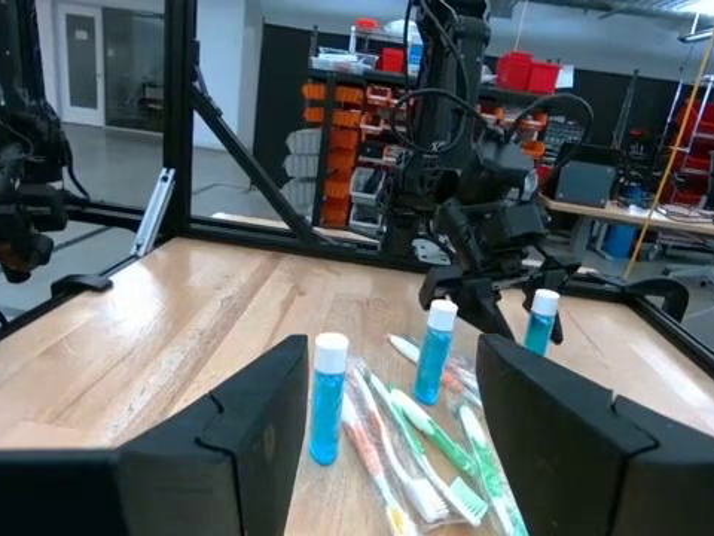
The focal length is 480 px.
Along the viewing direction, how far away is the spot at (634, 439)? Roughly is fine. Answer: 0.06 m.
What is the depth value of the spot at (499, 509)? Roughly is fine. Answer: 0.30 m.
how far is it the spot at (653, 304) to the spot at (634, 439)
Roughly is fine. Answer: 0.76 m.
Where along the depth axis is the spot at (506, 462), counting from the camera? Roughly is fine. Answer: 0.09 m.
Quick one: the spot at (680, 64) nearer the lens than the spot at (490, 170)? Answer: Nope.
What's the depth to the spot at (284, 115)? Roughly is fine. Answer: 4.64 m.
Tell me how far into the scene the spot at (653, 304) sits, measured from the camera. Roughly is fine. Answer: 0.71 m.
